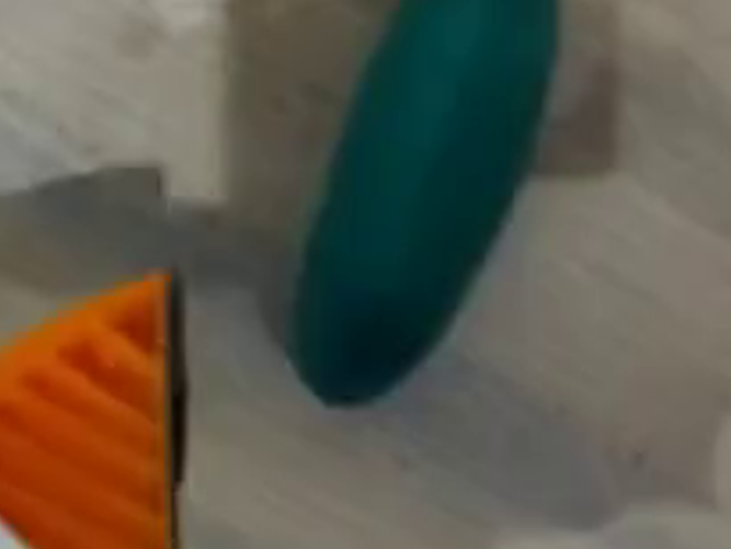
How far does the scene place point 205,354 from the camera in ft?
0.845

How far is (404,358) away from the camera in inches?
9.74

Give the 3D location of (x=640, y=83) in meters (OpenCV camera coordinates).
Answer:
(0.051, -0.036, 0.262)

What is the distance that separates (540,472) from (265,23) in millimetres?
109

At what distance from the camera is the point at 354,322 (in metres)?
0.241

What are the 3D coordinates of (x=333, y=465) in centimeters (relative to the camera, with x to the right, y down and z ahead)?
(-0.7, 4.0, 26.9)

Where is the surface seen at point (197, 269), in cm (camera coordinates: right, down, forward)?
(-3.3, -0.1, 25.4)

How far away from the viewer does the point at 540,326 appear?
270 millimetres

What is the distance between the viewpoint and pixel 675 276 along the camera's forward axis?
273 millimetres

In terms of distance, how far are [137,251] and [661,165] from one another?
0.340ft

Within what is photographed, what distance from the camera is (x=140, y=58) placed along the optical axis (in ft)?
0.794

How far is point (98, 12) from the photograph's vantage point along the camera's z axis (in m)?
0.238

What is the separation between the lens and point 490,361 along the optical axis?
0.886 ft

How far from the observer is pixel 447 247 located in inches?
9.42
